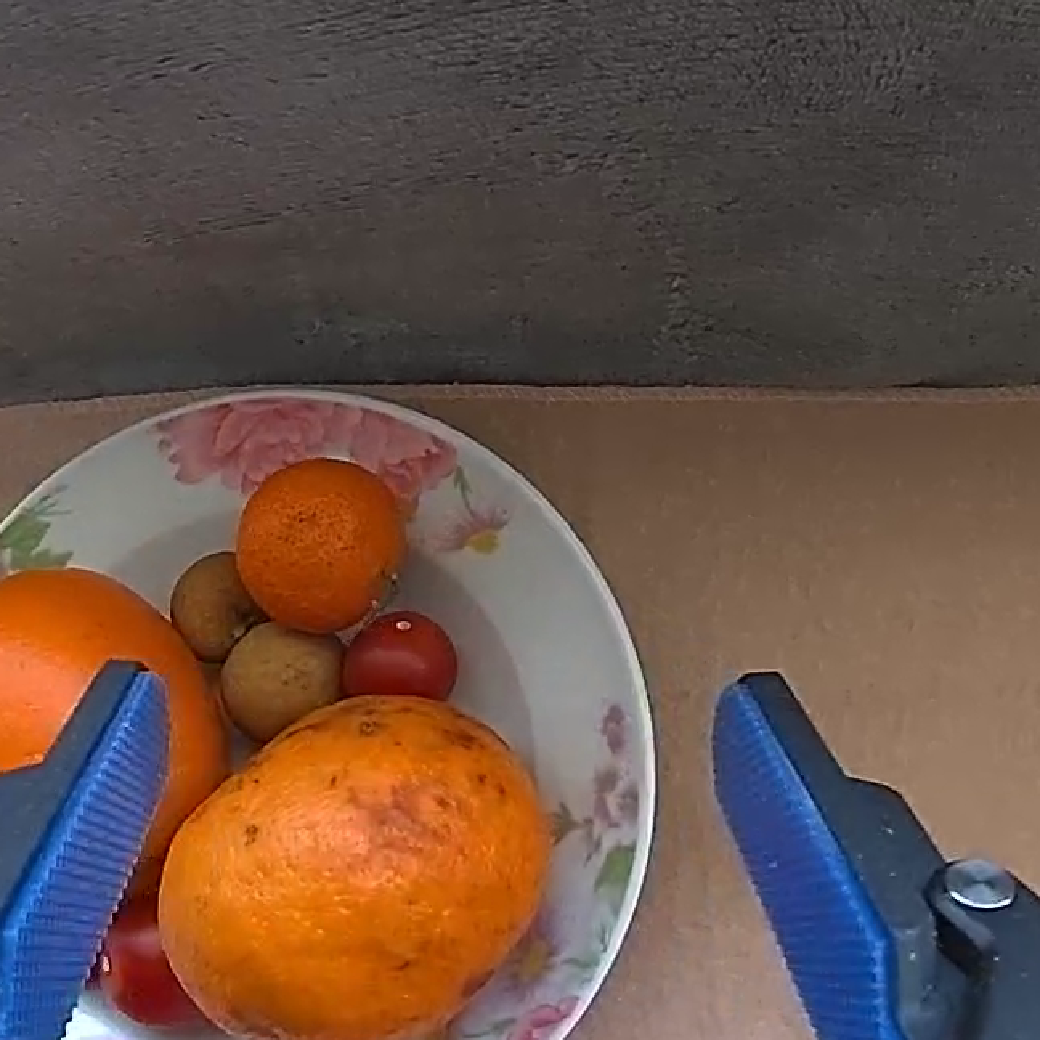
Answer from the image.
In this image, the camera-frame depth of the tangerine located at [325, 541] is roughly 8 in.
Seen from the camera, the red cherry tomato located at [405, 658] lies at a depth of 8 in.
